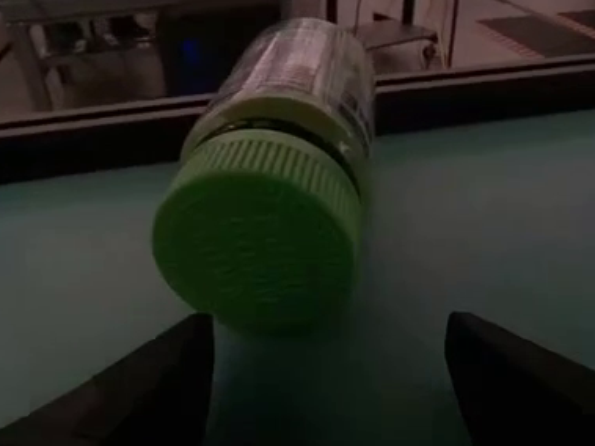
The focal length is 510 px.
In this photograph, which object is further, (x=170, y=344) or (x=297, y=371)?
(x=297, y=371)

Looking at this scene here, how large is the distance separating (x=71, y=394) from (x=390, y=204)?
0.127 meters

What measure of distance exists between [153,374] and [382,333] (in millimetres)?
66

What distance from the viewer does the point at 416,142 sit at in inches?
8.38

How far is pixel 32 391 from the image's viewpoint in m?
0.113

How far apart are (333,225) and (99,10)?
2206mm

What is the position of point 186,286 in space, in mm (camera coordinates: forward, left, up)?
(109, 24, -14)

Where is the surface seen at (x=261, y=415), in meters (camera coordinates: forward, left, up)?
(0.108, 0.008, -0.042)

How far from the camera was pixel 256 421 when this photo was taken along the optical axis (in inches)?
4.17

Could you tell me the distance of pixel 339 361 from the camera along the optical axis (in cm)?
11.9

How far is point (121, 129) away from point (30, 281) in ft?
0.260

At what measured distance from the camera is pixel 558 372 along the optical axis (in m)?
0.075

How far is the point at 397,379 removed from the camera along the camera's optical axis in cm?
11.4

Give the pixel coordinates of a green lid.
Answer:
(269,175)

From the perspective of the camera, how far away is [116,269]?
14.9 centimetres

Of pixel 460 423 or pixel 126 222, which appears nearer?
pixel 460 423

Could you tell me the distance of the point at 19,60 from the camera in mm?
2116
